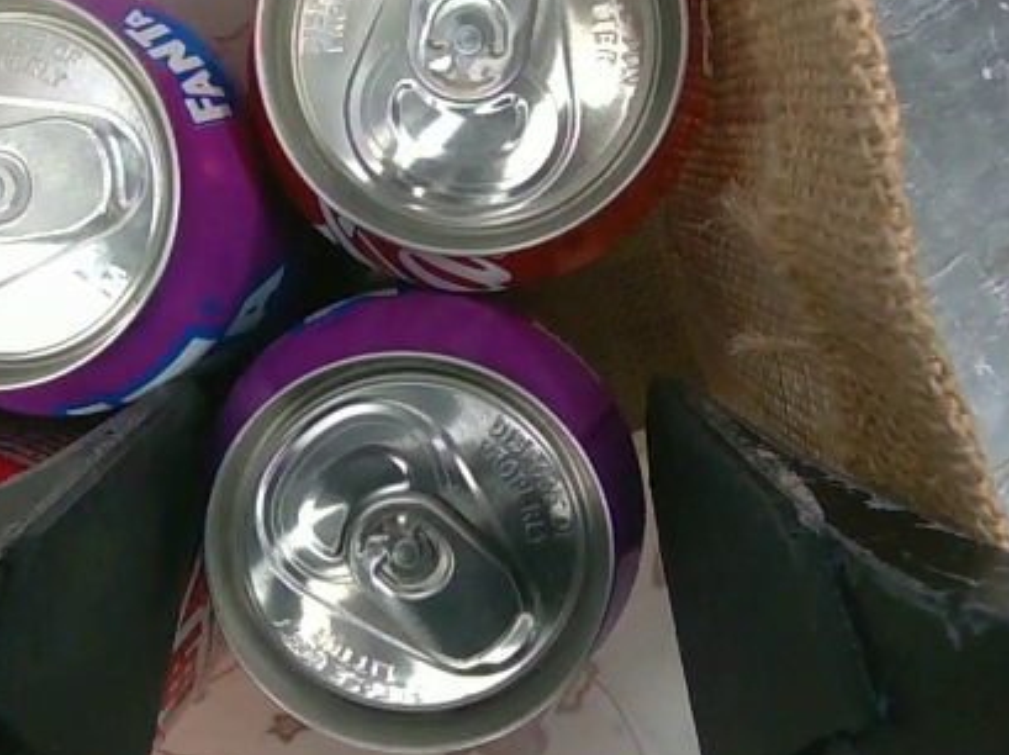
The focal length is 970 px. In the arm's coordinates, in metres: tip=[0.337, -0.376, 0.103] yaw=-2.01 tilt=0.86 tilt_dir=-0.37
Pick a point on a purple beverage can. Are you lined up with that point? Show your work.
Purple beverage can: at (430, 504)
Where the gripper would land if lowered straight down: (421, 398)
Error right in the image: about 0.004 m
Error up in the image: about -0.008 m
Image right, in the arm's axes = (cos(yaw), sin(yaw)) = (cos(-2.01), sin(-2.01)) = (-0.425, -0.905)
Image up, in the arm's axes = (-sin(yaw), cos(yaw)) = (0.905, -0.425)
Move = error right * image right + error up * image up = 0.004 * (-0.425, -0.905) + (-0.008) * (0.905, -0.425) = (-0.009, 0.000) m
Goal = tip + move = (0.337, -0.376) + (-0.009, 0.000) = (0.328, -0.376) m
Length of the move = sqrt((-0.009)^2 + 0.000^2) = 0.009 m
Lined up (within 0.02 m)? 0.009 < 0.02, so yes
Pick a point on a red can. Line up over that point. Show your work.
Red can: at (479, 55)
Where the gripper would land if lowered straight down: (421, 398)
Error right in the image: about 0.010 m
Error up in the image: about 0.047 m
Image right, in the arm's axes = (cos(yaw), sin(yaw)) = (cos(-2.01), sin(-2.01)) = (-0.425, -0.905)
Image up, in the arm's axes = (-sin(yaw), cos(yaw)) = (0.905, -0.425)
Move = error right * image right + error up * image up = 0.010 * (-0.425, -0.905) + 0.047 * (0.905, -0.425) = (0.038, -0.029) m
Goal = tip + move = (0.337, -0.376) + (0.038, -0.029) = (0.375, -0.405) m
Length of the move = sqrt(0.038^2 + (-0.029)^2) = 0.048 m
Already lined up (within 0.02 m)? 0.048 >= 0.02, so no
